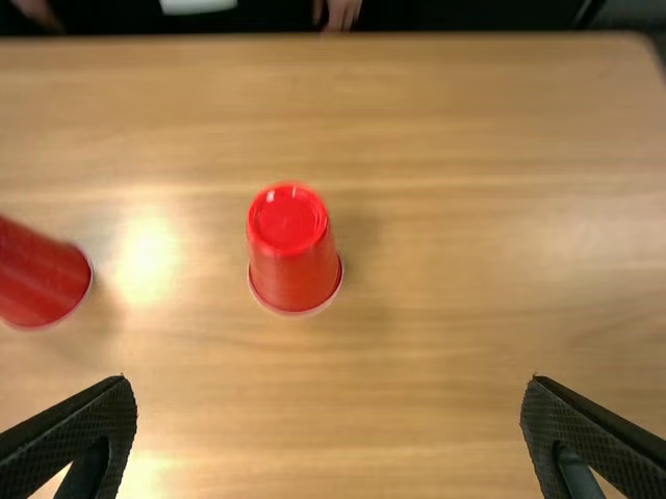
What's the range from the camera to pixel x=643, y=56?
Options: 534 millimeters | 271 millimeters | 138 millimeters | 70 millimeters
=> 534 millimeters
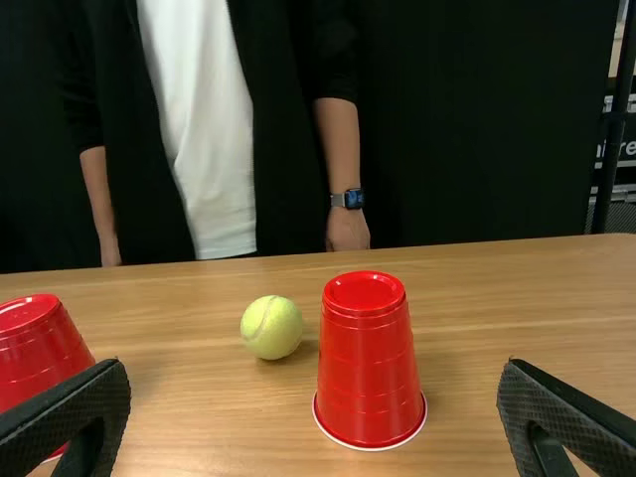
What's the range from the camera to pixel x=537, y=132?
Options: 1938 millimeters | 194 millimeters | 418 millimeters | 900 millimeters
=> 900 millimeters
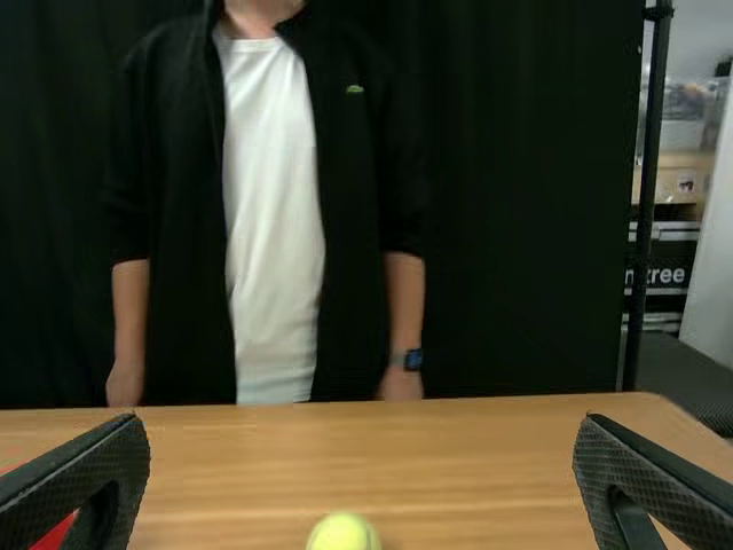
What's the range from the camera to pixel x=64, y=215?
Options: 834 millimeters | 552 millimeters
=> 834 millimeters
